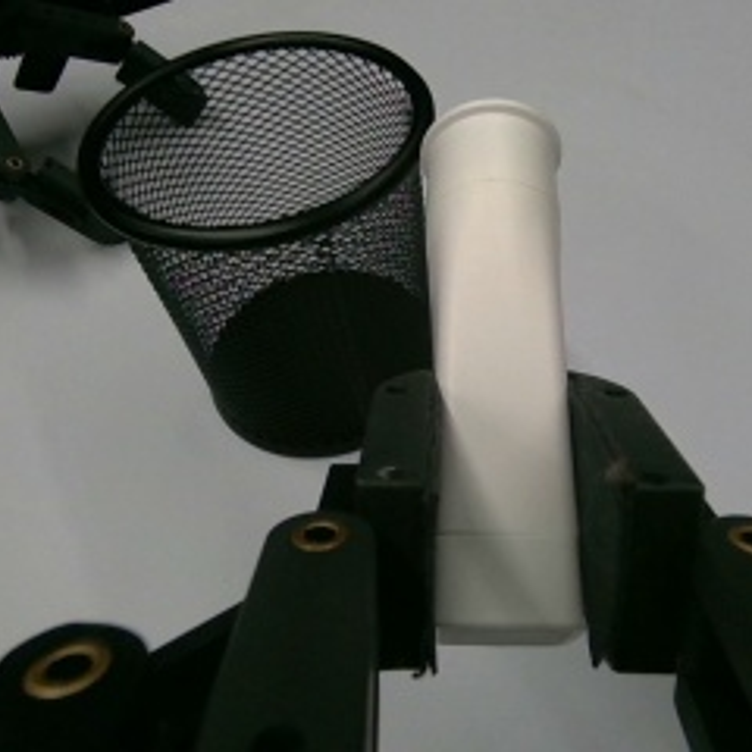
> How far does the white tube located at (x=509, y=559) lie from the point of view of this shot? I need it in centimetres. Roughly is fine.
Roughly 8 cm from the viewpoint.
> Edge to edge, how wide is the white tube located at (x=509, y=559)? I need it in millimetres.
Something like 18 mm.
